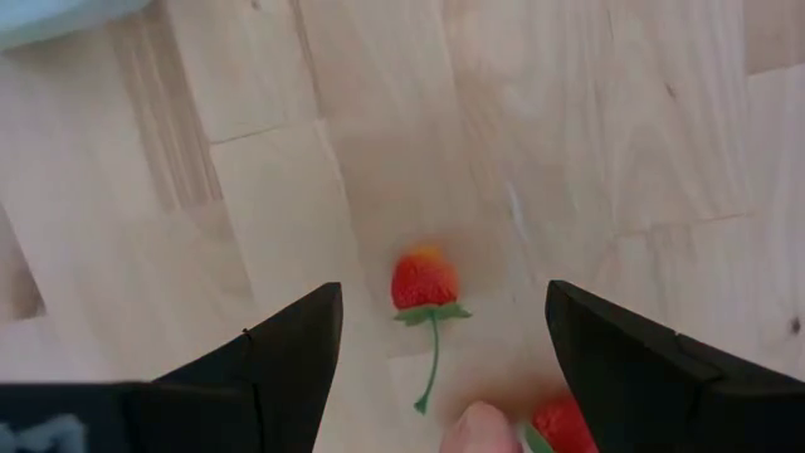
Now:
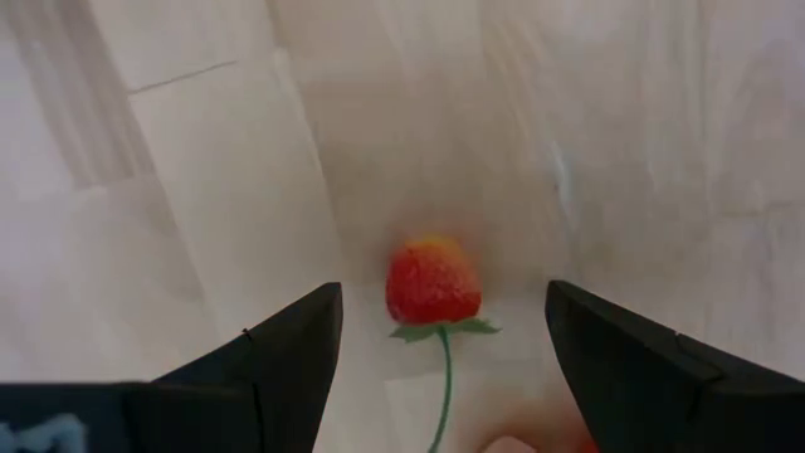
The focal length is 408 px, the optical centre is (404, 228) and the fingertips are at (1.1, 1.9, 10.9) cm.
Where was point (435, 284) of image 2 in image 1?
[426, 282]
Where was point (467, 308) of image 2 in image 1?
[448, 295]
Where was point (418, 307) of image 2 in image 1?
[414, 298]
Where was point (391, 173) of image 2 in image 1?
[396, 202]
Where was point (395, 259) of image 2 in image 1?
[399, 264]
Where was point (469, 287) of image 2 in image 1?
[450, 281]
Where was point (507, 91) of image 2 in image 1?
[475, 146]
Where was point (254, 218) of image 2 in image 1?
[296, 234]
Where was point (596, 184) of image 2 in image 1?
[538, 210]
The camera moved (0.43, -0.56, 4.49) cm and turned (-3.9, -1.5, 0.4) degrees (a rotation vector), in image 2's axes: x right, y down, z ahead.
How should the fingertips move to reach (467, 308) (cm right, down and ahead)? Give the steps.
In image 1: (448, 295)
Lens distortion: small
Corrected for the turn = (448, 295) rotated by (3.9, 1.5, -0.4) degrees = (459, 267)
Disparity in y = 267 − 308 = -41 px
Pixels from centre = 267 − 228 = 39 px
Depth = (focal length × move down − pixels from centre × move ahead) / disparity = (408 × (-0.56) − 39 × 4.49) / (-41) = (-228.48 − 175.11) / (-41) = -403.59 / (-41) = 9.8 cm
Right of the camera = (x − centre x) × depth / focal length = (467 − 404) × 9.8 / 408 = 1.5 cm
Down from the camera = (y − centre y) × depth / focal length = (308 − 228) × 9.8 / 408 = 1.9 cm
From the fingertips = (right, down, depth) − fingertips = (1.5, 1.9, 9.8) − (1.1, 1.9, 10.9) = (0.4, 0.0, -1.1) cm
Between the fingers? yes
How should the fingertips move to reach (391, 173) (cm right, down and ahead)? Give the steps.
In image 1: (396, 202)
Lens distortion: small
Corrected for the turn = (396, 202) rotated by (3.9, 1.5, -0.4) degrees = (406, 174)
Disparity in x = 406 − 391 = 15 px
Pixels from centre = 406 − 404 = 2 px
Depth = (focal length × move right − pixels from centre × move ahead) / disparity = (408 × 0.43 − 2 × 4.49) / 15 = (175.44 − 8.98) / 15 = 166.46 / 15 = 11.1 cm
Right of the camera = (x − centre x) × depth / focal length = (391 − 404) × 11.1 / 408 = -0.4 cm
Down from the camera = (y − centre y) × depth / focal length = (173 − 228) × 11.1 / 408 = -1.5 cm
From the fingertips = (right, down, depth) − fingertips = (-0.4, -1.5, 11.1) − (1.1, 1.9, 10.9) = (-1.5, -3.4, 0.2) cm
Between the fingers? no
